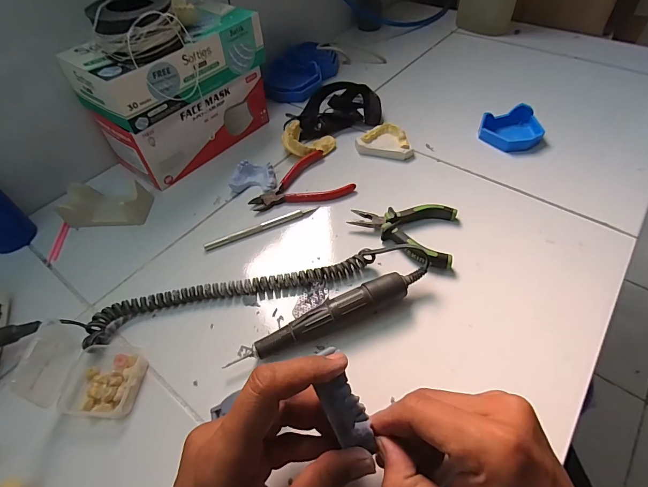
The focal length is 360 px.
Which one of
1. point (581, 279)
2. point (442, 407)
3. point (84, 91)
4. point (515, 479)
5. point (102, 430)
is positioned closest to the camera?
point (515, 479)

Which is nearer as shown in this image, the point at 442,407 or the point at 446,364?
the point at 442,407

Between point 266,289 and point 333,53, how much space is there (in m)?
0.47

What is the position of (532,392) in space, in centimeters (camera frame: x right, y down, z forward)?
(16.7, 12.0, 28.8)

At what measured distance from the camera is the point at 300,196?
0.43 metres

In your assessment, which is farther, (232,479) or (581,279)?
(581,279)

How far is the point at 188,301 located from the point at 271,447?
0.17m

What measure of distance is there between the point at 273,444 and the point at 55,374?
0.19 meters

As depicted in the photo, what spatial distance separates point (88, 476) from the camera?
10.47 inches

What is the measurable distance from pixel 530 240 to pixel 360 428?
278 millimetres

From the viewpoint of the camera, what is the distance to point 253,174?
45.9 cm

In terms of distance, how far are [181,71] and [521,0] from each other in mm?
670

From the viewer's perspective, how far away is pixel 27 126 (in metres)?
0.64

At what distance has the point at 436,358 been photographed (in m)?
0.31

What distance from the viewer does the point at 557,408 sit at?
0.911 ft

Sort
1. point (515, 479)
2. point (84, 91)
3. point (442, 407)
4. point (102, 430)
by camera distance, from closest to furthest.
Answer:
point (515, 479) → point (442, 407) → point (102, 430) → point (84, 91)

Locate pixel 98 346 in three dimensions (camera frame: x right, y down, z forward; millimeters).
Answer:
(-200, 91, 320)

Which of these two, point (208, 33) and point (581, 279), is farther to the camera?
point (208, 33)

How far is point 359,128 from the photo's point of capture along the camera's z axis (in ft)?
1.71

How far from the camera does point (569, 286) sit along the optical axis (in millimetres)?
348

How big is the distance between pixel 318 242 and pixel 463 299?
15.8 cm

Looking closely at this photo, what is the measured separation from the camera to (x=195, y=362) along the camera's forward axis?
0.32 meters

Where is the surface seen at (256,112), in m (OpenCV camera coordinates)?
(-0.097, -0.188, 0.517)
